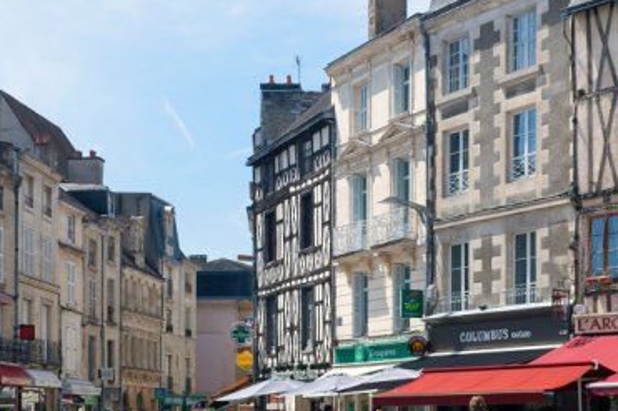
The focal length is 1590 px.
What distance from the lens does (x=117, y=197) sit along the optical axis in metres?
71.2

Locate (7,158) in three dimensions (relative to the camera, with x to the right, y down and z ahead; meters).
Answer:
(-9.07, -1.40, 47.81)

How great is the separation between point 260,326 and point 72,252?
1237cm

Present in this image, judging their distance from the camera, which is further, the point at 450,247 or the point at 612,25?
the point at 450,247

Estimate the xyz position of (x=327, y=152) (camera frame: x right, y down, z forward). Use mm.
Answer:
(486, -1416, 42273)

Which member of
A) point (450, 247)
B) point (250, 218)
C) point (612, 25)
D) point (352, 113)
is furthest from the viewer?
point (250, 218)

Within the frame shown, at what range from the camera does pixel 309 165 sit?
1738 inches

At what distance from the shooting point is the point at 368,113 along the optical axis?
3943 centimetres

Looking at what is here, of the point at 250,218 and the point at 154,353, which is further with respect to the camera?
the point at 154,353

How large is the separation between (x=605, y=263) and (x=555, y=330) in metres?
1.88

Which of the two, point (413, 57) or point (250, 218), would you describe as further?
point (250, 218)

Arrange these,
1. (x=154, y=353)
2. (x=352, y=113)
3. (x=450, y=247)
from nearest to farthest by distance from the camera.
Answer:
(x=450, y=247), (x=352, y=113), (x=154, y=353)

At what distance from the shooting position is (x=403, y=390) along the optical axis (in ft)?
99.3

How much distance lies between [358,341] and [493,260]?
25.0 ft

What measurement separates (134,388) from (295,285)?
25566 millimetres

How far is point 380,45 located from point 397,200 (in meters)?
5.33

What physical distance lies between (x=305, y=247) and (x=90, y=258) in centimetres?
1980

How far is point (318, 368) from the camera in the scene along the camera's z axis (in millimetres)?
42278

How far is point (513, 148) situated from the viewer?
3206 cm

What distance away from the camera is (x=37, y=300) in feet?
172

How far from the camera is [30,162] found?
50629 millimetres

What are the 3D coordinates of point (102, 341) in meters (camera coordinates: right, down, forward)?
(-8.19, 5.41, 63.09)

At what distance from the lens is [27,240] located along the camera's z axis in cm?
5128
